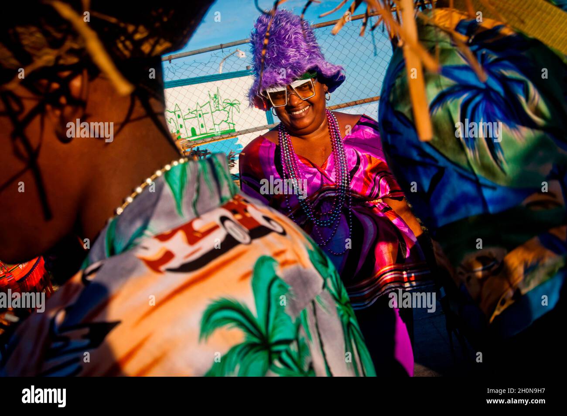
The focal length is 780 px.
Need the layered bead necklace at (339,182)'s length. Roughly 1.4 feet.
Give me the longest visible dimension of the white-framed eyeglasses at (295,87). That's around 0.5 feet.
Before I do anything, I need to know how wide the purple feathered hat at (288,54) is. 0.9 feet wide.
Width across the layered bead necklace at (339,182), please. 0.6 feet or so.
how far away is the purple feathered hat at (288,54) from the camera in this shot Its depth is about 7.4 feet.
